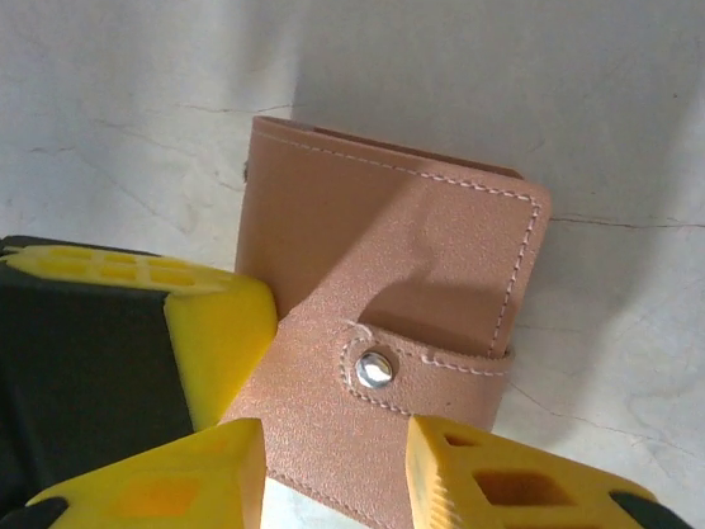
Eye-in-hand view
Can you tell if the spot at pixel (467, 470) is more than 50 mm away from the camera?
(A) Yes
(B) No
(A)
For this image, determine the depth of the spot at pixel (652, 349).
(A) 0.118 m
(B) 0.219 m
(A)
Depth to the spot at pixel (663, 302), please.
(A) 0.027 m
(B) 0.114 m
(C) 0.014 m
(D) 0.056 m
(B)
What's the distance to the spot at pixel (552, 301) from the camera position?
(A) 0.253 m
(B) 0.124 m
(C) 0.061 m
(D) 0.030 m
(B)
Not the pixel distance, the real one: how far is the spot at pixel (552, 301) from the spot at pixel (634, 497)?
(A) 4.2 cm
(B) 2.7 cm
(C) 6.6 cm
(C)
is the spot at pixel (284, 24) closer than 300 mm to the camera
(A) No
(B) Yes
(B)
